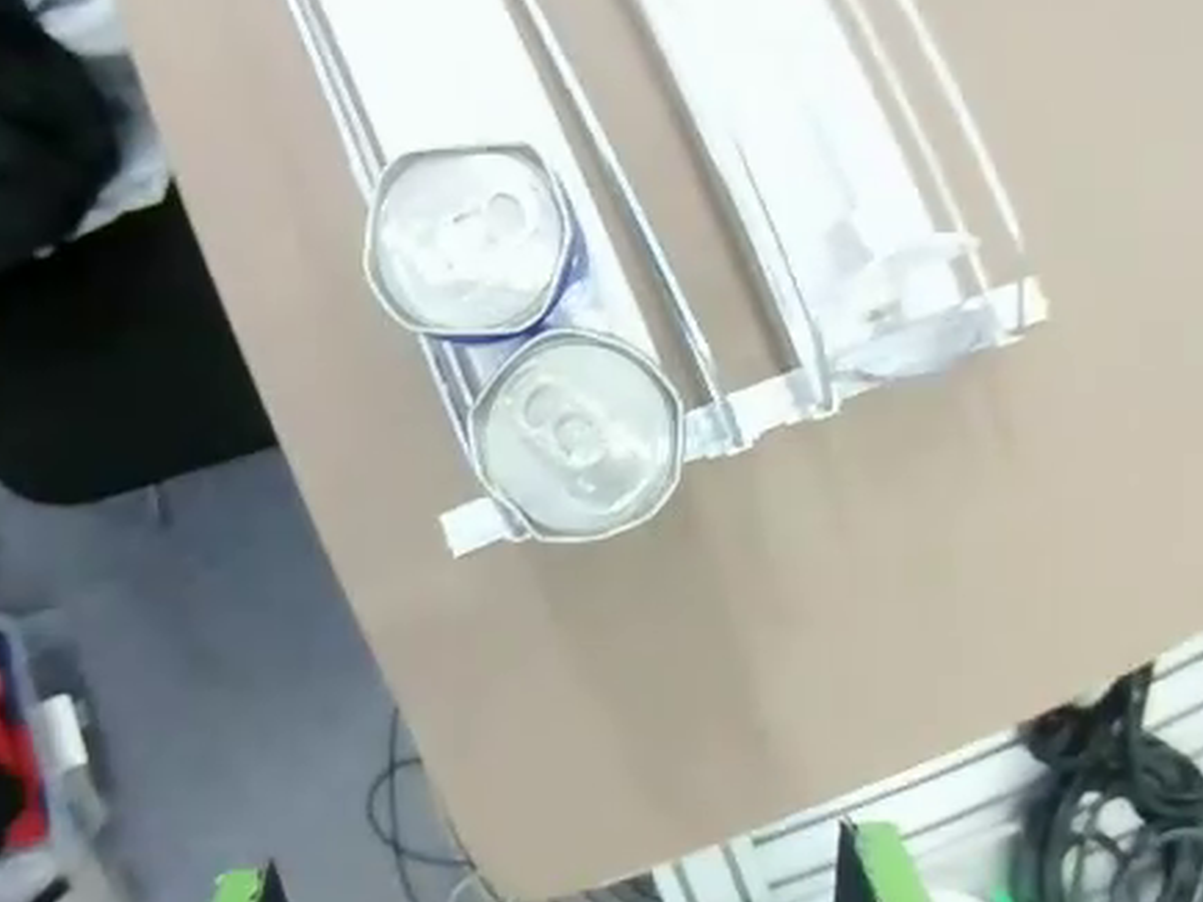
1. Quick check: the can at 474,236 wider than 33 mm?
yes
